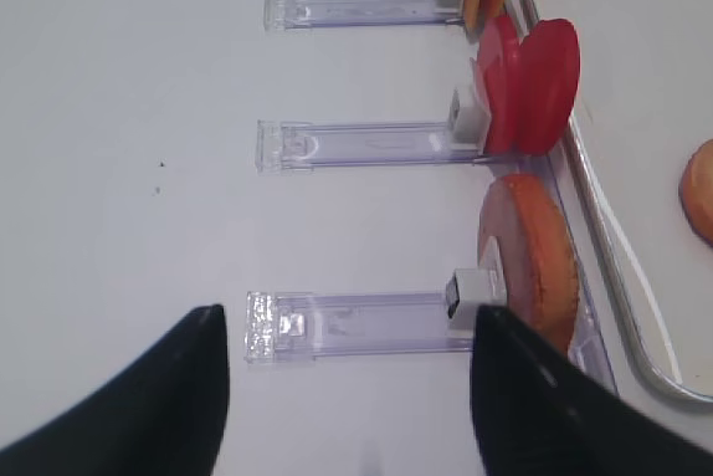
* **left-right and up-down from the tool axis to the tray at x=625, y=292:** right by 152 mm, down by 104 mm
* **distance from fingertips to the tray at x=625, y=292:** 261 mm
